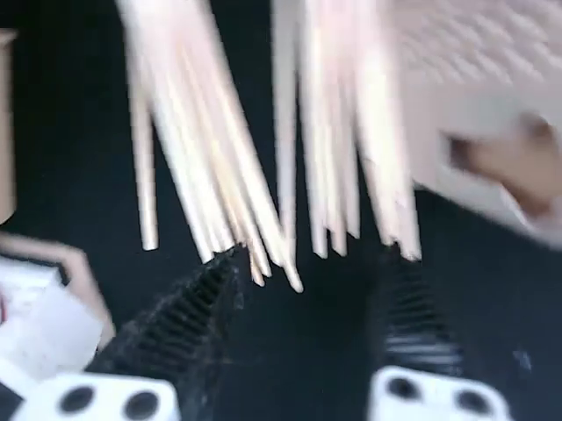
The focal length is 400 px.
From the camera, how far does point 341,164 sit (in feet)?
0.865

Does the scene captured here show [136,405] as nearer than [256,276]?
Yes

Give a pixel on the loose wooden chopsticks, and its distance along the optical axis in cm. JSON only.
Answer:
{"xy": [220, 167], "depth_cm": 24.6}

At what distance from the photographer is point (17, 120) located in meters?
0.214

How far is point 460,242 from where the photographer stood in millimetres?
306

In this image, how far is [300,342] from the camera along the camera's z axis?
0.300 m

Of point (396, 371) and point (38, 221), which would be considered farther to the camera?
point (38, 221)

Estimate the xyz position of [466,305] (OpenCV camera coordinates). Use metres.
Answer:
(0.155, 0.082, 0.327)

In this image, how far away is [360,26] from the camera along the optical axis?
0.235 metres

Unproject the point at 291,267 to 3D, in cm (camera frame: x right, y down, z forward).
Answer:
(1.0, 4.4, 27.8)

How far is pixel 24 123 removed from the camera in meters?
0.216

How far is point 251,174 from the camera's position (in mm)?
252

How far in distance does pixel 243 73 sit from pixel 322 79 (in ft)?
0.158

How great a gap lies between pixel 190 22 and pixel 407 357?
0.202m

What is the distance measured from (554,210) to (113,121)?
222mm

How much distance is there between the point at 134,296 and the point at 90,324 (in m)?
0.029

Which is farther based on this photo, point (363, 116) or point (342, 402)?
point (342, 402)

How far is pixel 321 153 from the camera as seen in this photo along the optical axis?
0.258 meters
